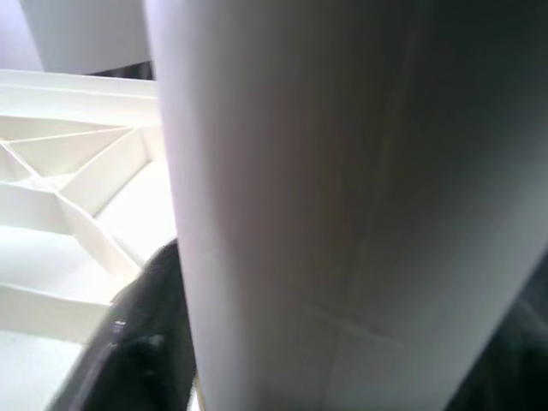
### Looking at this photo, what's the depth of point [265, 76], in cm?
4.5

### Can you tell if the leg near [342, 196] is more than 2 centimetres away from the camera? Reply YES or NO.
YES

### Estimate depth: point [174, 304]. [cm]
6.2

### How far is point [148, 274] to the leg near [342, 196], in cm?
4.1

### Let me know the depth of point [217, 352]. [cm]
6.1

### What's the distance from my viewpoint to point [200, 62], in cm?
4.8

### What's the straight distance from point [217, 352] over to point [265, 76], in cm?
4.6

